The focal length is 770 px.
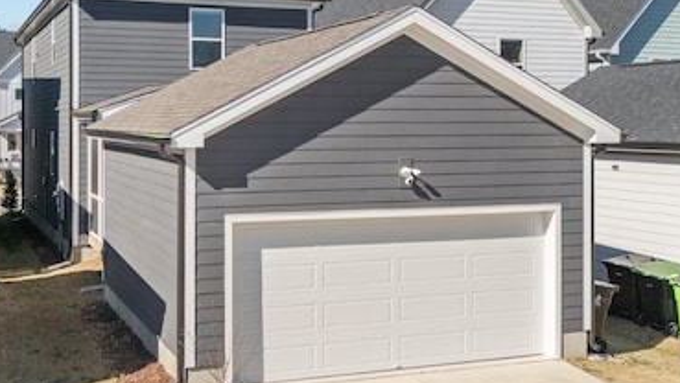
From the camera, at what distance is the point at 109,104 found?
1588 cm

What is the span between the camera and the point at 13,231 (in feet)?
74.6

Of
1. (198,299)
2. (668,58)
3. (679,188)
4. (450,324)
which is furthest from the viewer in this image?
(668,58)

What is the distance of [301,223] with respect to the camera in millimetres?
10043

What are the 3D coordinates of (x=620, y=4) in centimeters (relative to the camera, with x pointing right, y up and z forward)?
(932, 629, 2651)

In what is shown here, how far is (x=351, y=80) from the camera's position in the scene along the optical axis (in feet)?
32.8

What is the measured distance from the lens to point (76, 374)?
1022 cm

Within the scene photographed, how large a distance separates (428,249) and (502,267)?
119 cm

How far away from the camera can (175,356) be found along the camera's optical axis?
9.58m

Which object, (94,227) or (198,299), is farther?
(94,227)

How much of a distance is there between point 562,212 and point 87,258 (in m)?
11.3

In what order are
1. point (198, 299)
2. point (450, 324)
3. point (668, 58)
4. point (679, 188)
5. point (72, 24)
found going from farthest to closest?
1. point (668, 58)
2. point (72, 24)
3. point (679, 188)
4. point (450, 324)
5. point (198, 299)

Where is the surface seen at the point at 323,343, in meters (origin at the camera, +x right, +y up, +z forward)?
(-0.23, -1.97, 10.22)

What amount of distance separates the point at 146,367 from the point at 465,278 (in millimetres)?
4541

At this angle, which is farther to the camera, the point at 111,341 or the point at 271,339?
the point at 111,341

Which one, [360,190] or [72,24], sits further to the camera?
[72,24]

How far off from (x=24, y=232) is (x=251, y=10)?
10.0 metres

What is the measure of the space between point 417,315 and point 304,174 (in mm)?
2579

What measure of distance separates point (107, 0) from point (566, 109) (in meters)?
11.1

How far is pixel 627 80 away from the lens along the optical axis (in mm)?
18242

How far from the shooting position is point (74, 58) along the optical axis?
56.6 feet

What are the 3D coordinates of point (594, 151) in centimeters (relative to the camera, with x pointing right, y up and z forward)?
(360, 58, 1141)

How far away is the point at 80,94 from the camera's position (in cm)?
1744
